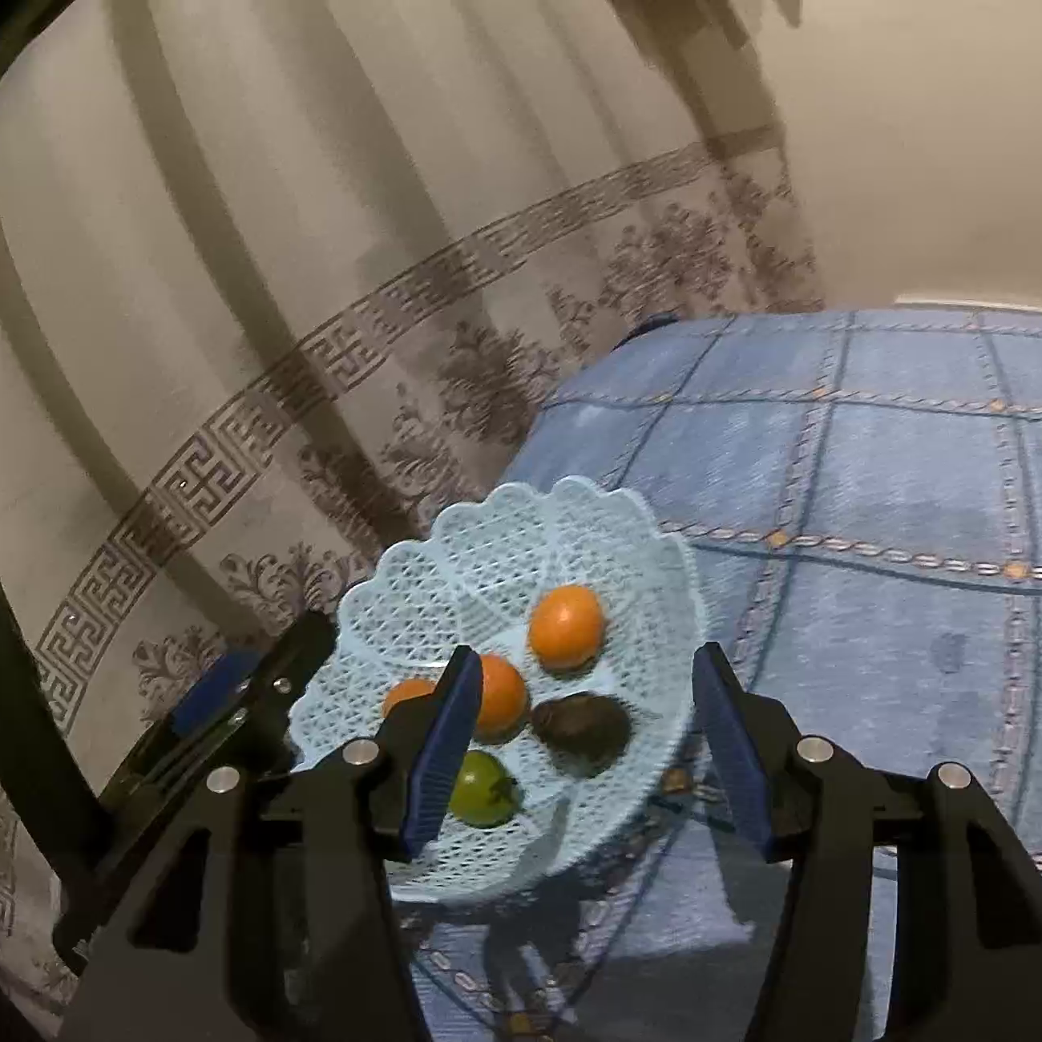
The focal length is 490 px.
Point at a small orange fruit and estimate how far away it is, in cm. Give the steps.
Pixel: (567, 623)
Opposite edges: (559, 586), (573, 669)
Apparent size = √((573 - 559)² + (669 - 586)²) = 84 px
Real size ≈ 4.0 cm
Distance = focal length · real size / apparent size = 490 · 4.0 / 84 = 23.3 cm
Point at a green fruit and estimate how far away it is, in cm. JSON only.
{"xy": [486, 797], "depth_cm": 17.8}
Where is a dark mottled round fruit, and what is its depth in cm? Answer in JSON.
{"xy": [584, 725], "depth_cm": 20.6}
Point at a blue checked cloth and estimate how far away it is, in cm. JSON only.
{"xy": [959, 533], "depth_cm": 19.1}
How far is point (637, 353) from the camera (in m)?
0.46
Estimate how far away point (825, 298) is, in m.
0.91
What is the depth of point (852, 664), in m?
0.18
